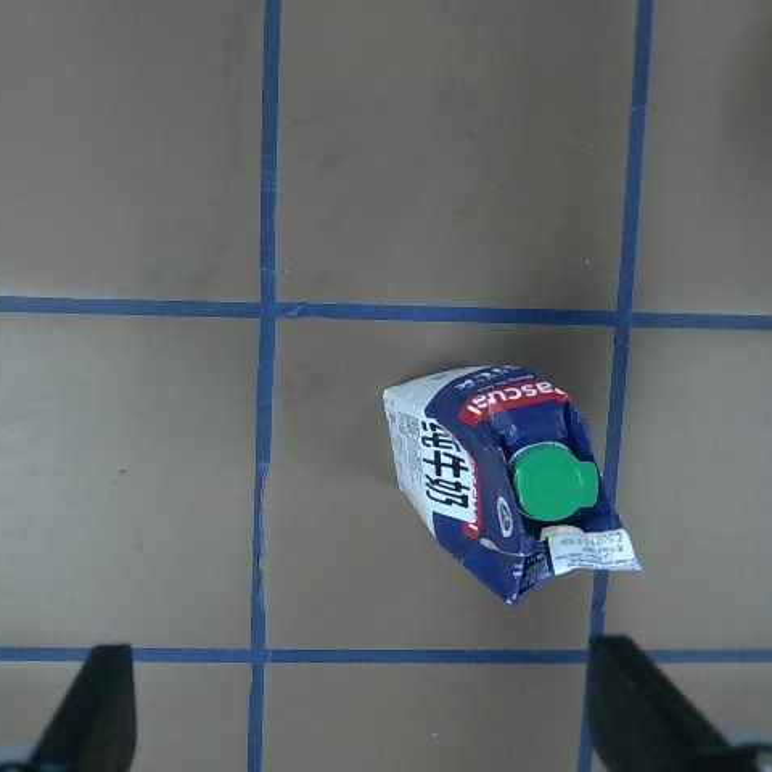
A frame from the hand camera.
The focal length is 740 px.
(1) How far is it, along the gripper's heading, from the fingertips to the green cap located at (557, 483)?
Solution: About 15.1 cm, forward only.
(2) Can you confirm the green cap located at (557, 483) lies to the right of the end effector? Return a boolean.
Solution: true
